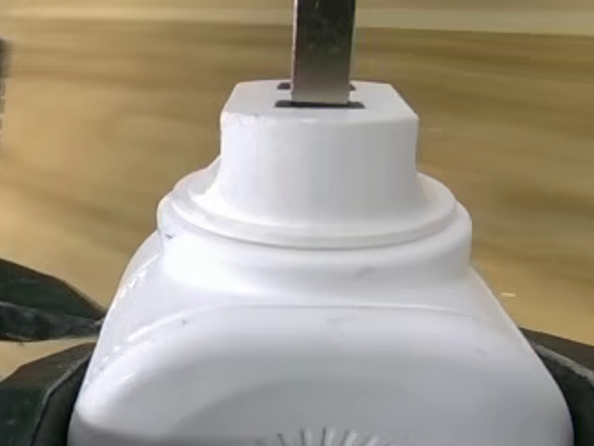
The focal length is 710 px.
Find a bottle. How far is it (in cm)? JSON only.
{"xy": [321, 432], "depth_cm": 7.2}
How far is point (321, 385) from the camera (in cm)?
7.0
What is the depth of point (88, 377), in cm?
7.7
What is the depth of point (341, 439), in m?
0.07
